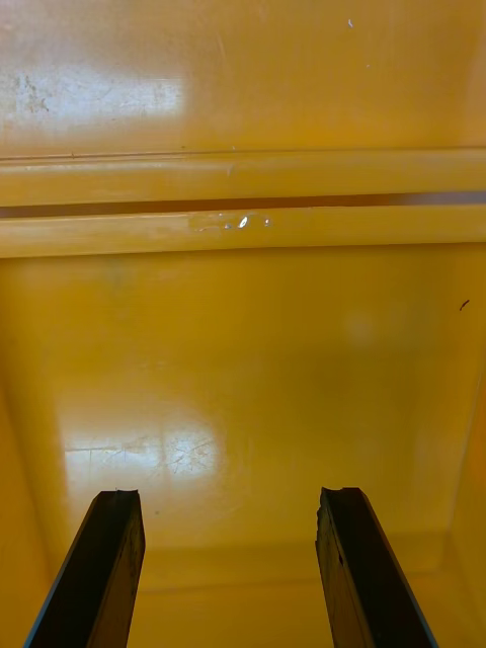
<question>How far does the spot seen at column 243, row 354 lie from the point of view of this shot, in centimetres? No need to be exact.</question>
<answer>The camera is 24 cm from the spot seen at column 243, row 354.</answer>
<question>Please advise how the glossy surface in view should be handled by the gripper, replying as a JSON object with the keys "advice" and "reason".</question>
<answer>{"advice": "Approach slowly and avoid dragging the fingertips across the surface.", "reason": "The surface is already scratched and could be marked further."}</answer>
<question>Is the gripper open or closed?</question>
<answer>Open</answer>
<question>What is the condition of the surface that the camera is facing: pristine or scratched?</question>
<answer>Scratched in places</answer>
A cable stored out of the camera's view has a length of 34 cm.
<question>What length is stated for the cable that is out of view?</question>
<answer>The stated length of the cable is 34 cm.</answer>
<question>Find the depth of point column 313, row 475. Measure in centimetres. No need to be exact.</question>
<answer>It's about 27 cm away.</answer>
